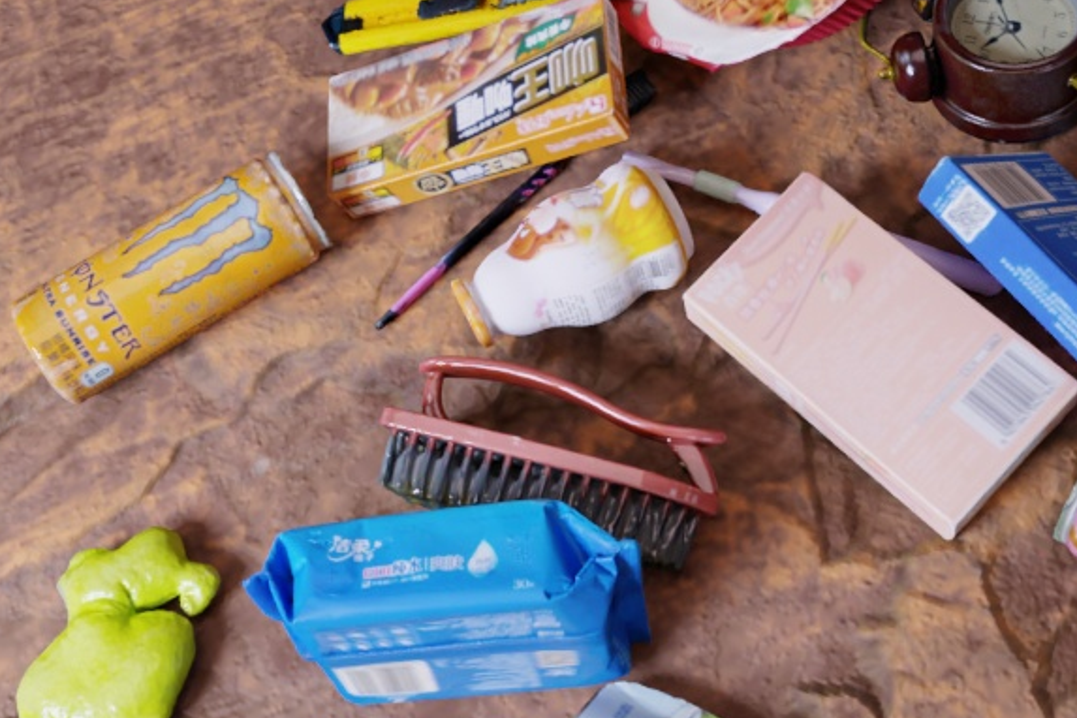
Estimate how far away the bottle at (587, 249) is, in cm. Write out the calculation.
Edge pixels: (465, 318), (679, 207)
Real size across the view ≈ 11.1 cm
Size in the image = sqrt((679 - 465)^2 + (318 - 207)^2) = 241 px
Focal length ≈ 1720 px
Depth = focal length * real size / size in the image = 1720 * 11.1 / 241 = 79.2 cm
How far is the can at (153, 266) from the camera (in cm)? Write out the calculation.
Edge pixels: (33, 357), (305, 196)
Real size across the view ≈ 15.1 cm
Size in the image = sqrt((305 - 33)^2 + (357 - 196)^2) = 316 px
Depth = focal length * real size / size in the image = 1720 * 15.1 / 316 = 82.2 cm
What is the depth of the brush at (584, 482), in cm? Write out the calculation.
Edge pixels: (382, 412), (718, 498)
Real size across the view ≈ 15.0 cm
Size in the image = sqrt((718 - 382)^2 + (498 - 412)^2) = 347 px
Depth = focal length * real size / size in the image = 1720 * 15.0 / 347 = 74.4 cm
